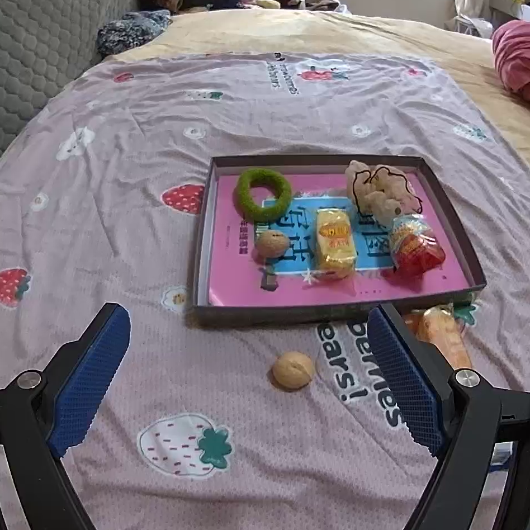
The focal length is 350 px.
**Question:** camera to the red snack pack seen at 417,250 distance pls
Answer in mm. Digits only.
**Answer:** 320

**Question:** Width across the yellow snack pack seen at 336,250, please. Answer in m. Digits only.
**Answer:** 0.041

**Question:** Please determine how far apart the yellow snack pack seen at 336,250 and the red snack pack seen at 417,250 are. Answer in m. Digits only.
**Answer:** 0.085

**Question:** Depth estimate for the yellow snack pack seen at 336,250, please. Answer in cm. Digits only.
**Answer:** 34.7

